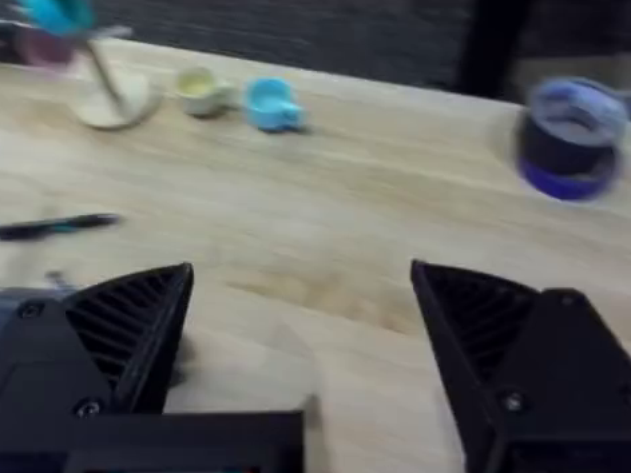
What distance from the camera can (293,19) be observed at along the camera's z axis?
6.745 feet

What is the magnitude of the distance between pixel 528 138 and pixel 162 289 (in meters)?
0.447

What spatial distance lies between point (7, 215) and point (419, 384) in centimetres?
46.7

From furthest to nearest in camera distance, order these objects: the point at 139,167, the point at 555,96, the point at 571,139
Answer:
the point at 139,167, the point at 555,96, the point at 571,139

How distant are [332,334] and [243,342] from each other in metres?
0.082

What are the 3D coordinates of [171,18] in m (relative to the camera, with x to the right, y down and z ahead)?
(-0.622, -0.947, 2.077)

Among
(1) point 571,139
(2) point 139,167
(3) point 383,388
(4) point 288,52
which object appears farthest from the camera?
(4) point 288,52

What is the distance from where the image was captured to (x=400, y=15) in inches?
80.70

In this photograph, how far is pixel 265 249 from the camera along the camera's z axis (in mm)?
499

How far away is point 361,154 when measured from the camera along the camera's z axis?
21.91 inches

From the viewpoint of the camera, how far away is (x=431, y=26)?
6.610 feet

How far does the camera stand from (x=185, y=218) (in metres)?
0.520

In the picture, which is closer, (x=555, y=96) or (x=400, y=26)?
(x=555, y=96)

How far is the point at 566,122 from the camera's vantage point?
1.772ft

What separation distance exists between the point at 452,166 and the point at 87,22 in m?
0.407

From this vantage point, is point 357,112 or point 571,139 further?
point 357,112

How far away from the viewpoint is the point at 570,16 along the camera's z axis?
1938 millimetres

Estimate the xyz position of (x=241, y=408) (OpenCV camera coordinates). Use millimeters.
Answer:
(-64, 149, 422)

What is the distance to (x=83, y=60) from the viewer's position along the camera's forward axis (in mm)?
648

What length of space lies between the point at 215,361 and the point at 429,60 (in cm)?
174.6

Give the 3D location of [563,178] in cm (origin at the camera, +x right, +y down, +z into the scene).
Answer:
(25.0, -5.9, 50.3)

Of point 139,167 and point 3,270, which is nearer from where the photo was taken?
point 3,270

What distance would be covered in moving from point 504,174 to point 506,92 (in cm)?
135.6
